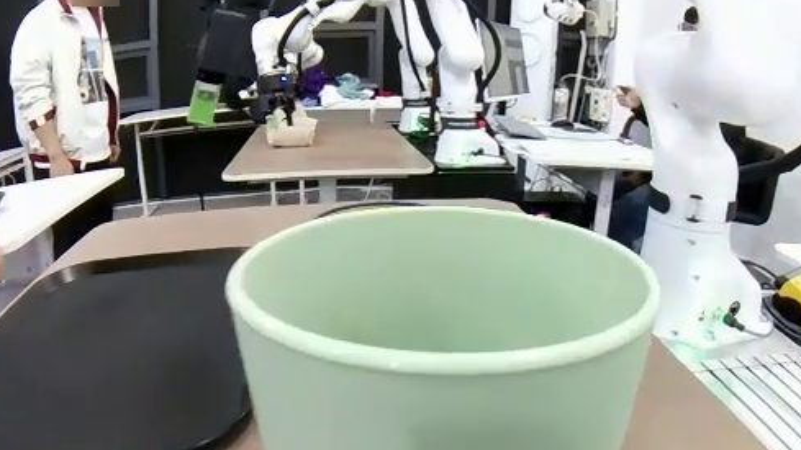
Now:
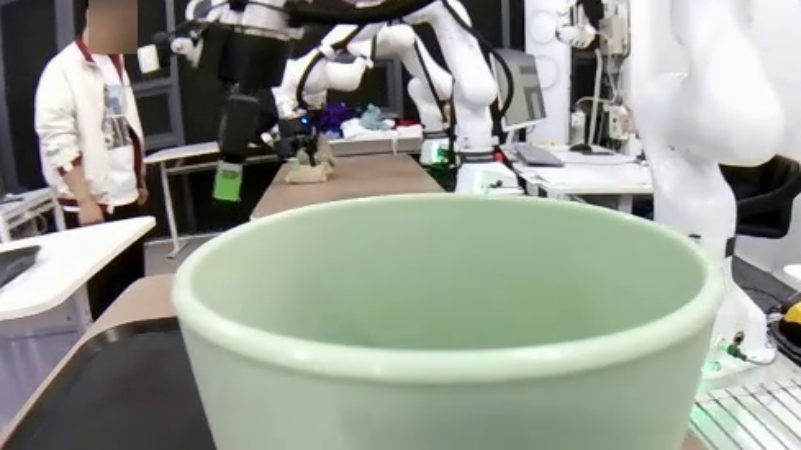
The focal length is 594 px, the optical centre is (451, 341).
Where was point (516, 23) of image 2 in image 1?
[502, 2]
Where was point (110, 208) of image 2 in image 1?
[82, 164]
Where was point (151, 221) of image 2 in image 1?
[120, 172]
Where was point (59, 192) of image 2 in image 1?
[31, 148]
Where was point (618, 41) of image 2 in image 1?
[604, 24]
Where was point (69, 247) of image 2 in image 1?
[33, 196]
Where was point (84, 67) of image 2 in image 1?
[62, 19]
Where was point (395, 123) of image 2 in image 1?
[374, 93]
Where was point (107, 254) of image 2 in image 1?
[72, 202]
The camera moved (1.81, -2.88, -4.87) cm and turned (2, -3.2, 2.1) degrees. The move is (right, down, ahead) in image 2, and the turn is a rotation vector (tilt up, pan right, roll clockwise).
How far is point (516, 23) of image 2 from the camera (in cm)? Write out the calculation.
Match in image 1: (502, 2)
Lens distortion: too large to triangulate
Depth ≈ 421.6 cm
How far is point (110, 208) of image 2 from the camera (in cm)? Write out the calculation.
Match in image 1: (82, 164)
Lens distortion: too large to triangulate
Depth ≈ 180.2 cm
